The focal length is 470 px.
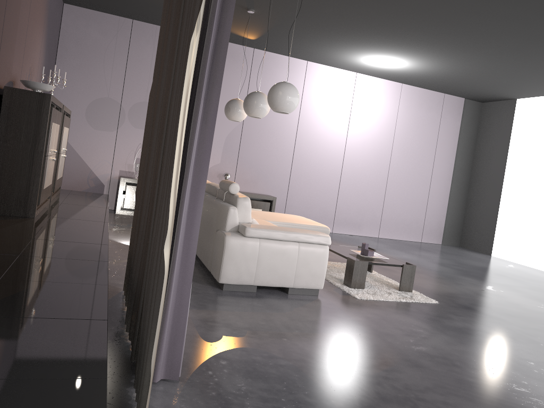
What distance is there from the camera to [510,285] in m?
6.03

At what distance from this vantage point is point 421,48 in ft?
21.7

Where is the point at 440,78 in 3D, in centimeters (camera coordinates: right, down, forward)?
(294, -177, 819)

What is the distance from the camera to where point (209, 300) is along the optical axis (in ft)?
11.3

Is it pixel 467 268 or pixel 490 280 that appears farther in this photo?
pixel 467 268

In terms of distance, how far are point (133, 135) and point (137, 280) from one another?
5.35m

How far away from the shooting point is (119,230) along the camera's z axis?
18.8ft

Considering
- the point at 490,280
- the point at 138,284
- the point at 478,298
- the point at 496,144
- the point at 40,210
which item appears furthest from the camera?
the point at 496,144

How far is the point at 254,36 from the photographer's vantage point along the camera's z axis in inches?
287

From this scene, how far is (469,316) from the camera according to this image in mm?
4131

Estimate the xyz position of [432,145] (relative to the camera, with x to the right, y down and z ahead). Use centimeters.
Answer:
(319, -69, 934)

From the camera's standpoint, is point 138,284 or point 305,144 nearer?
point 138,284

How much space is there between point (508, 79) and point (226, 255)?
608cm

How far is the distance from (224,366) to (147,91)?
590 cm

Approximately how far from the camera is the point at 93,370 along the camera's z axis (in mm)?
1516

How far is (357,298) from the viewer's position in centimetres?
415

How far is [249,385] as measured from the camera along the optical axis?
2221 millimetres

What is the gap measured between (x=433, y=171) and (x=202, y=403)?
8271mm

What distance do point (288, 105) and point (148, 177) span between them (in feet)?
6.49

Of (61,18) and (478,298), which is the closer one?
(478,298)

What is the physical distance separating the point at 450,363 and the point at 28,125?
3.71 m

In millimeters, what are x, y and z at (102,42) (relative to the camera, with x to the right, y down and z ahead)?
(-2598, -2119, 7225)

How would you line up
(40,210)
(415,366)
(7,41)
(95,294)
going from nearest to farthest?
(95,294), (415,366), (7,41), (40,210)
